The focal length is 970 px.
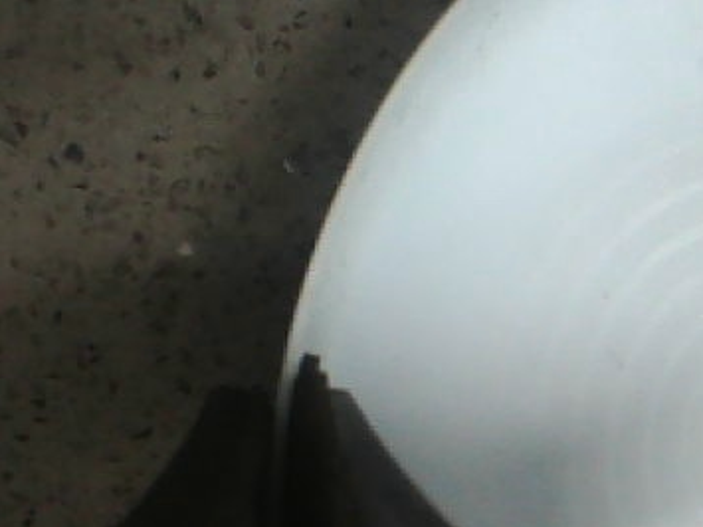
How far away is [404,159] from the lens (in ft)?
0.482

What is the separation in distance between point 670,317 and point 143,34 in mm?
98

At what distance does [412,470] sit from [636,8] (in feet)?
0.270

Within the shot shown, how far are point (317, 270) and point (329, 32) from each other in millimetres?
38

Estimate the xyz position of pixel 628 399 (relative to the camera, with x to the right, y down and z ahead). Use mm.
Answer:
(46, 22, 165)

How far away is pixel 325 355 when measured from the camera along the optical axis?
0.142 m

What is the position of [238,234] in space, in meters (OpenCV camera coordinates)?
(-0.017, -0.004, 0.145)

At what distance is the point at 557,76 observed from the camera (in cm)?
15.7

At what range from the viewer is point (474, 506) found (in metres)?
0.154

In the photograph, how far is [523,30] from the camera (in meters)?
0.154

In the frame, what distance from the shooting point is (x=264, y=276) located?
146 mm

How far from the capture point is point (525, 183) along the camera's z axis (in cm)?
15.6

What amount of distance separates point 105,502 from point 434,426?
5.0 cm

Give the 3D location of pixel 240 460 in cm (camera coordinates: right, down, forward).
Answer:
(-1.1, 2.0, 10.0)

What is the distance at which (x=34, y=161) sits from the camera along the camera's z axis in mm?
135

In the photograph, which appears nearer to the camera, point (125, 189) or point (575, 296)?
point (125, 189)

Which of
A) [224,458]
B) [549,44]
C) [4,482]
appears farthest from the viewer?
[549,44]

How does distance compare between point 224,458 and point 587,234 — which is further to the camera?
point 587,234

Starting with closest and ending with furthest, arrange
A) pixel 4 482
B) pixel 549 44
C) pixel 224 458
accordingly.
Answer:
pixel 224 458 < pixel 4 482 < pixel 549 44

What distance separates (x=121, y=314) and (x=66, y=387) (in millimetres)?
13

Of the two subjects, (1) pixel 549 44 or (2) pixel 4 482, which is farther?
(1) pixel 549 44

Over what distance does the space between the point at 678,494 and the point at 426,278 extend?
60mm

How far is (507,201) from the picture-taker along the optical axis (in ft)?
0.508
